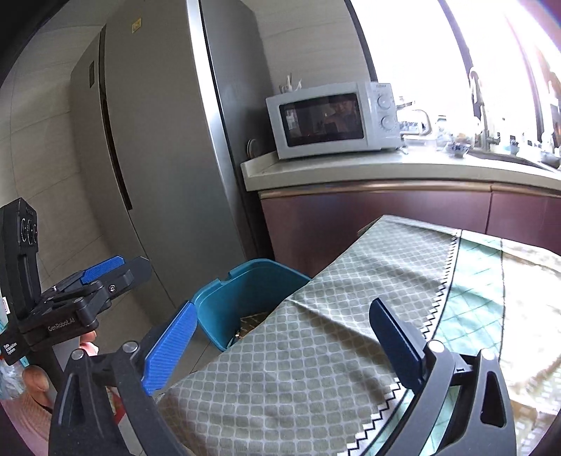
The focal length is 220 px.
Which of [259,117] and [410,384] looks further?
[259,117]

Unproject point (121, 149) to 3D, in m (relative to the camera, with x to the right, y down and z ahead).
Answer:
(-0.595, -0.346, 0.577)

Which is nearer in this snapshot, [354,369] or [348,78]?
[354,369]

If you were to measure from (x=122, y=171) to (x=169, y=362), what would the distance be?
0.851 m

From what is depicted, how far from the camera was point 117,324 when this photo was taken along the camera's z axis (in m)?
0.976

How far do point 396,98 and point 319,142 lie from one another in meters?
0.530

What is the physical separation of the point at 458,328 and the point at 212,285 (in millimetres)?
403

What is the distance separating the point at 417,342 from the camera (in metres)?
0.067

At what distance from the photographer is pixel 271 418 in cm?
13.1

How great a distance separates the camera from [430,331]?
0.533 feet

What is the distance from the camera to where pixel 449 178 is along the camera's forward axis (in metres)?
0.430

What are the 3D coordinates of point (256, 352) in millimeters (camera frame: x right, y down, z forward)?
(-25, 108, 193)

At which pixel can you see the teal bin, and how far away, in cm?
[245,298], 45.0 cm

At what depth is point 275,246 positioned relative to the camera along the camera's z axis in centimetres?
70.8

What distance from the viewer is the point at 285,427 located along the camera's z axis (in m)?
0.122

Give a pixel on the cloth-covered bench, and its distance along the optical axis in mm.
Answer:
(333,333), 195 mm

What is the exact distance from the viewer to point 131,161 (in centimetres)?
58.9

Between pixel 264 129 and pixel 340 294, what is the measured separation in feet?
2.538

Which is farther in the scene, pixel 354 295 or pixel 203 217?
pixel 203 217
